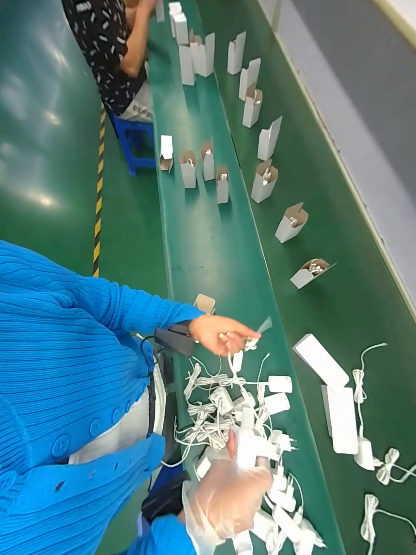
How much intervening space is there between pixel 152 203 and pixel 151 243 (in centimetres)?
52.3

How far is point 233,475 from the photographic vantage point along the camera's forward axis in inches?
10.60

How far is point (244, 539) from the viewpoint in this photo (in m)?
0.462

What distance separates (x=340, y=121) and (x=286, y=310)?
816 mm

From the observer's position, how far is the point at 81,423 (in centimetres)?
20.2

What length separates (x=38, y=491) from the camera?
154mm

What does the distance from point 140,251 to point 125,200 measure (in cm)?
61.9

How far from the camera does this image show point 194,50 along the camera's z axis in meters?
1.026

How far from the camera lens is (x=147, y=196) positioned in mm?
2021

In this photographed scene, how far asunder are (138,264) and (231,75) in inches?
79.05

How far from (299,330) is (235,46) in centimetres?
133.5

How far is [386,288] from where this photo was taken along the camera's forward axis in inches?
25.57

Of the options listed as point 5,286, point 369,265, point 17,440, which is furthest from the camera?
point 369,265

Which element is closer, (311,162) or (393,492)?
(393,492)

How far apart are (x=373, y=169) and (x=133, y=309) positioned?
1.130 meters

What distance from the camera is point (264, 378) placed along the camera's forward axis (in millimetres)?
574

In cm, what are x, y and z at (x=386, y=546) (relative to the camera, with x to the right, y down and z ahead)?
(44.6, 67.3, 51.0)

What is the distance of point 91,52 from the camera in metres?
1.104

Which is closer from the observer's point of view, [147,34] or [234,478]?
[234,478]

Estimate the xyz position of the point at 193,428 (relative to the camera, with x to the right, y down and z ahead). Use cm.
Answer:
(-3.9, 39.7, 53.5)

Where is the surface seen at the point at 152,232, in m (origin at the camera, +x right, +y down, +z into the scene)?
(-0.638, -0.514, 2.356)

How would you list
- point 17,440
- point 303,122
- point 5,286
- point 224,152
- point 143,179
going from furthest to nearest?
point 143,179 → point 224,152 → point 303,122 → point 5,286 → point 17,440

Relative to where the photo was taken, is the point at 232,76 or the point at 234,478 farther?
the point at 232,76
